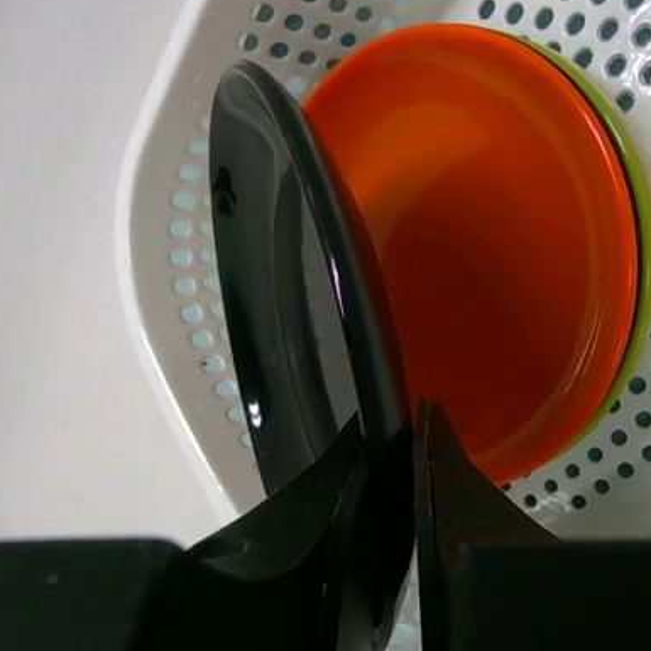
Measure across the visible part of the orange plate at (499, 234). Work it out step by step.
True span ≈ 13.5 cm
Edges: (430, 23), (580, 436)
Apparent span = √((580 - 430)² + (436 - 23)²) = 439 px
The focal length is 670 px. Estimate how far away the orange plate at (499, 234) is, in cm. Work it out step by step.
Depth = focal length · true span / apparent span = 670 · 13.5 / 439 = 20.6 cm
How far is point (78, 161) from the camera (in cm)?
43.4
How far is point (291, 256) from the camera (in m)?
0.191
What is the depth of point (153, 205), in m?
0.256
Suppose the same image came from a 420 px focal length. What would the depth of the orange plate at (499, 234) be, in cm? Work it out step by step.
Depth = focal length · true span / apparent span = 420 · 13.5 / 439 = 12.9 cm
